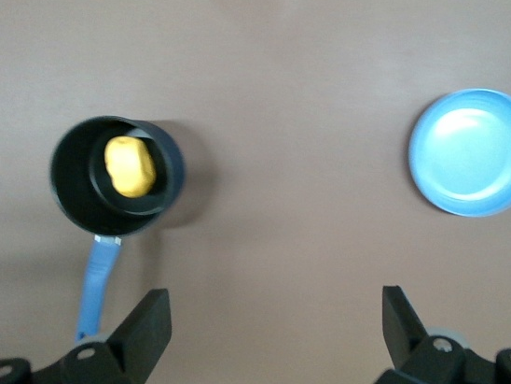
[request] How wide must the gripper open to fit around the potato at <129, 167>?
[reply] 2.5 inches.
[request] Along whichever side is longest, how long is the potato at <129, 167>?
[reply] 3.7 inches.
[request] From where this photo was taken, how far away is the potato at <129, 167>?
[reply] 20.9 inches.
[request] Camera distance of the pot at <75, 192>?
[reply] 21.5 inches.
